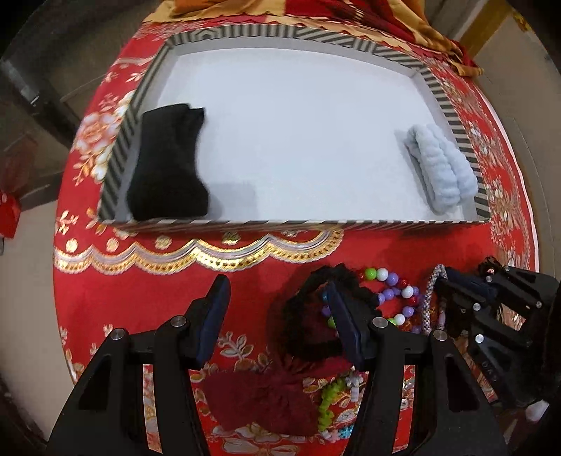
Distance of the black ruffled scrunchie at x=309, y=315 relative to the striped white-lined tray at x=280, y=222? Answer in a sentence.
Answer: Measured in 3D, the distance from the striped white-lined tray at x=280, y=222 to the black ruffled scrunchie at x=309, y=315 is 6 cm.
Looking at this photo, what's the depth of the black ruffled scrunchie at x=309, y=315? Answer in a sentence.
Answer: The z-distance from the camera to the black ruffled scrunchie at x=309, y=315 is 13 cm.
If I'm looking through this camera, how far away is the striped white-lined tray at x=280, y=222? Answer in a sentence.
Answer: The distance between the lens and the striped white-lined tray at x=280, y=222 is 11 cm.
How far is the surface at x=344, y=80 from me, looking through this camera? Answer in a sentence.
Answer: The image puts the surface at x=344, y=80 at a depth of 19 cm.
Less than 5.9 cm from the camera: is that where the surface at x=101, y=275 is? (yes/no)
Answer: No
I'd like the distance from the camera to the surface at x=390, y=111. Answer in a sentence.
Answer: The surface at x=390, y=111 appears at a camera distance of 18 cm.
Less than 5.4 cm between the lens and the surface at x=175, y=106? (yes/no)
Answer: No
